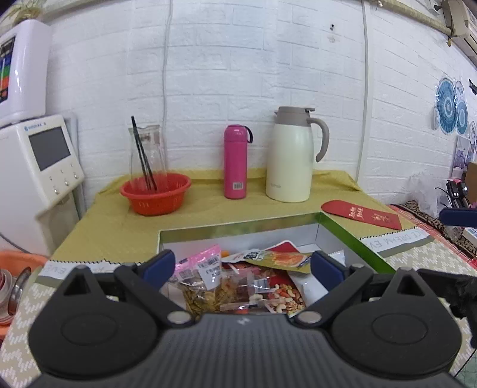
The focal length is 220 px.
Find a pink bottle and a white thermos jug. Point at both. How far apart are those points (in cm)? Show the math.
Pink bottle: pixel (235, 140), depth ≈ 56.3 cm
White thermos jug: pixel (292, 158), depth ≈ 56.7 cm
Difference across the image ≈ 15.4 cm
Depth difference = 56.7 - 56.3 = 0.4 cm
Straight-line distance = √(difference across the image² + depth difference²) = √(15.4² + 0.4²) = 15.4 cm
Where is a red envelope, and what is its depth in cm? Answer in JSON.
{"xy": [340, 208], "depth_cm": 56.2}
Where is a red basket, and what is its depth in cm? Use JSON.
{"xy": [145, 203], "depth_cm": 46.7}
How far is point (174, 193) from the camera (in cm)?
47.6
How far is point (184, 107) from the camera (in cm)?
57.0
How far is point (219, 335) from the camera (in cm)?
5.0
